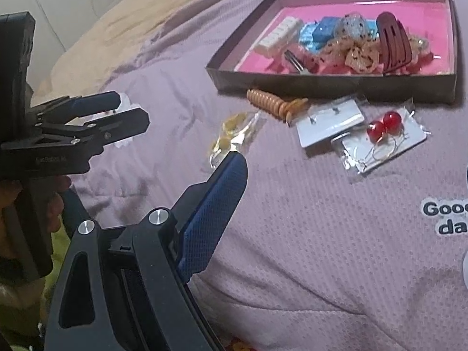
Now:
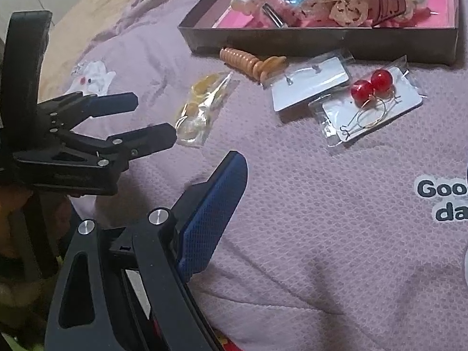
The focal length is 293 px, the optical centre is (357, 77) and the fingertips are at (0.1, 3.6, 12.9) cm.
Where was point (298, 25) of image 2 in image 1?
[318, 71]
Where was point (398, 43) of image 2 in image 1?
[406, 87]
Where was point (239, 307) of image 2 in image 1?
[271, 314]
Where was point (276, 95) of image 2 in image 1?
[301, 133]
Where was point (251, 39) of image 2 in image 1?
[276, 82]
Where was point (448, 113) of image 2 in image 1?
[448, 146]
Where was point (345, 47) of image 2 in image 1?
[360, 91]
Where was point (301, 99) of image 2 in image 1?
[324, 137]
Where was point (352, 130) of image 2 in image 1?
[368, 162]
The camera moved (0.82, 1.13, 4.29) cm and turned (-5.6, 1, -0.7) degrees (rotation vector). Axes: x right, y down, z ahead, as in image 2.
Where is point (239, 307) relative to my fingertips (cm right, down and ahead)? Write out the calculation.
Same point in image 1: (271, 314)
Lens distortion: too large to triangulate
Estimated depth ≈ 14.8 cm
Right of the camera ≈ -8.4 cm
Down from the camera ≈ 16.6 cm
Offset = (right, down, depth) − fingertips = (-8.4, 16.6, 14.8) − (0.1, 3.6, 12.9) = (-8.5, 13.0, 1.9) cm
Between the fingers? no
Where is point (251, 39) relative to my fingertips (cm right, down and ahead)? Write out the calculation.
Same point in image 1: (276, 82)
Lens distortion: too large to triangulate
Estimated depth ≈ 27.6 cm
Right of the camera ≈ -10.5 cm
Down from the camera ≈ -3.8 cm
Offset = (right, down, depth) − fingertips = (-10.5, -3.8, 27.6) − (0.1, 3.6, 12.9) = (-10.6, -7.4, 14.7) cm
Between the fingers? no
